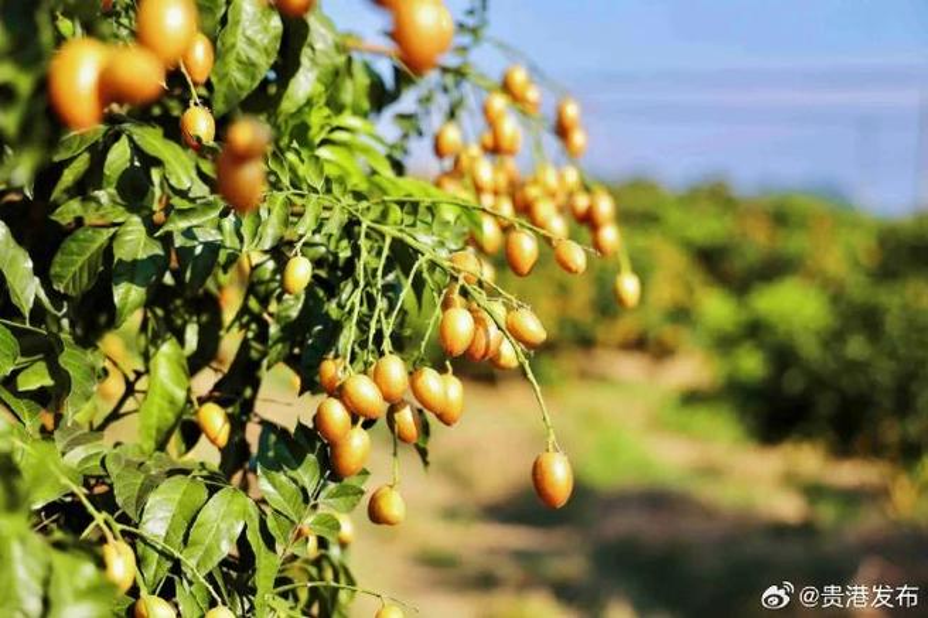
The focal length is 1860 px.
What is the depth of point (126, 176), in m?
0.86
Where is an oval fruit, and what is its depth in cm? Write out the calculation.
Location: (78, 82)
Opposite edges: (75, 129), (79, 38)
Span in the image = sqrt((79 - 75)**2 + (129 - 38)**2) = 91 px
Real span ~ 2.9 cm
Depth = focal length * real span / span in the image = 1860 * 2.9 / 91 = 59.3 cm
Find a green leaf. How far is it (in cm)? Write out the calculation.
Location: (163, 395)
Opposite edges: (152, 450), (174, 338)
Span in the image = sqrt((174 - 152)**2 + (450 - 338)**2) = 114 px
Real span ~ 5.8 cm
Depth = focal length * real span / span in the image = 1860 * 5.8 / 114 = 94.6 cm
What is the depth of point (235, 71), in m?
0.86
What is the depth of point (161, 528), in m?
0.82
